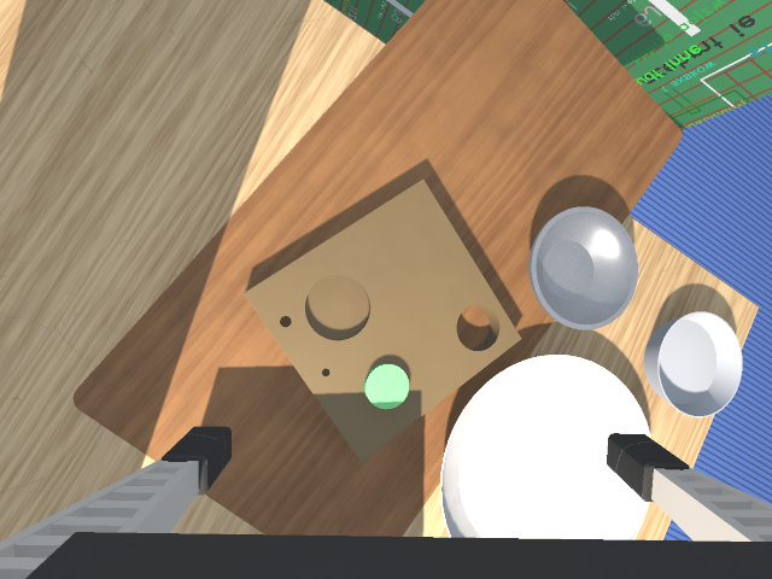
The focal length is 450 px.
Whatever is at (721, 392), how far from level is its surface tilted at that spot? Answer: 70 deg
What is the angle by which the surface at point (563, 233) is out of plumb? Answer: 56 deg
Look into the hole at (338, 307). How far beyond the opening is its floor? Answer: 7 mm
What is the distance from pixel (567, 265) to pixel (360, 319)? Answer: 186 mm
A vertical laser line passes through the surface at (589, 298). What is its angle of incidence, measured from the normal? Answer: 31 deg
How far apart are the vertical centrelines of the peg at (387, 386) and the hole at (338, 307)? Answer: 67 mm
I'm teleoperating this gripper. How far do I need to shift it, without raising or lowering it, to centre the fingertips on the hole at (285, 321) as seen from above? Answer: 32 mm
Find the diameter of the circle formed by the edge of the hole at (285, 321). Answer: 8 mm
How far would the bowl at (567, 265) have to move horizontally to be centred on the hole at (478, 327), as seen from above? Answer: 102 mm
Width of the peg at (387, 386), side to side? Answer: 33 mm
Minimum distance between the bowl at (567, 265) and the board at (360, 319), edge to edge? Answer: 26 mm
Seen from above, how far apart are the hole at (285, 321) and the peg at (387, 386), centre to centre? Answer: 87 mm
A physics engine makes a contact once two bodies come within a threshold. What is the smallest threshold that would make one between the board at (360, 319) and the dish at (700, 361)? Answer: 128 mm
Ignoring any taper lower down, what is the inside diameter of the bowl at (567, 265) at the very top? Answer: 91 mm
